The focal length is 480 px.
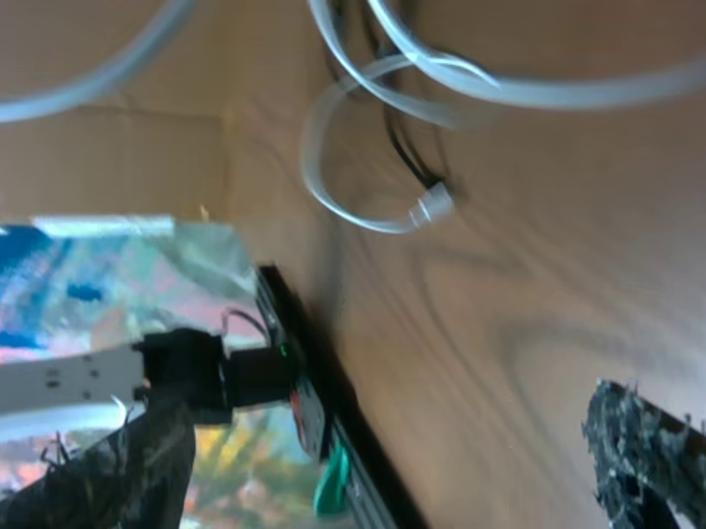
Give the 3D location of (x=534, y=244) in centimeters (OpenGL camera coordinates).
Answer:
(8.6, 0.9, -22.0)

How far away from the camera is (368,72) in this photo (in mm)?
371

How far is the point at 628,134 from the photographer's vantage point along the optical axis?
174mm

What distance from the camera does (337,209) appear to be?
439 millimetres

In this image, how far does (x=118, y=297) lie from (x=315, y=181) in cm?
71.5

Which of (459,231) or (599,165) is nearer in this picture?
(599,165)

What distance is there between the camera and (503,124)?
0.774 feet

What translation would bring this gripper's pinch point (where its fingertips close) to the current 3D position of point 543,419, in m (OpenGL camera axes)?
(0.084, -0.038, -0.123)

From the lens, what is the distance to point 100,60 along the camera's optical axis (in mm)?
792

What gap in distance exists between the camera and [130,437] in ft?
0.259

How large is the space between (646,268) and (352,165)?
10.74 inches

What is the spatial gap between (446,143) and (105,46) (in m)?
0.734

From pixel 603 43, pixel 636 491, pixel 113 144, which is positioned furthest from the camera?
pixel 113 144

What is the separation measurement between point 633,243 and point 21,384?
1.461 ft

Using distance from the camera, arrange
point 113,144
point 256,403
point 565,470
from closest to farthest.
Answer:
point 565,470 → point 256,403 → point 113,144

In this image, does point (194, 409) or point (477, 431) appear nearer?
point (477, 431)

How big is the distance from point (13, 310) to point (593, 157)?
3.624 feet

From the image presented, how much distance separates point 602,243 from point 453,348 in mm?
119

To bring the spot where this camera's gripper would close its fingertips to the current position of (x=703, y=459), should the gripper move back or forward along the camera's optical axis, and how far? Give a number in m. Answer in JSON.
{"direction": "back", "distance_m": 0.031}

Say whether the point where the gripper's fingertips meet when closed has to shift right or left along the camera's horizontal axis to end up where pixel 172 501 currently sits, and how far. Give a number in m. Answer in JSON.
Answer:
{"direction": "left", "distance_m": 0.040}

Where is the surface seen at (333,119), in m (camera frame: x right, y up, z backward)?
(-0.017, 0.134, -0.442)

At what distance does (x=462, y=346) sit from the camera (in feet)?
0.897

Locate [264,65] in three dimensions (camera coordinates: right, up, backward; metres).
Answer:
(-0.121, 0.274, -0.662)

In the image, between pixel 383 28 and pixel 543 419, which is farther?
pixel 383 28

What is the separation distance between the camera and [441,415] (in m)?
0.296

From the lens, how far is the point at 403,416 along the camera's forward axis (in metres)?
0.340

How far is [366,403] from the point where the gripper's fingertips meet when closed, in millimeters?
314
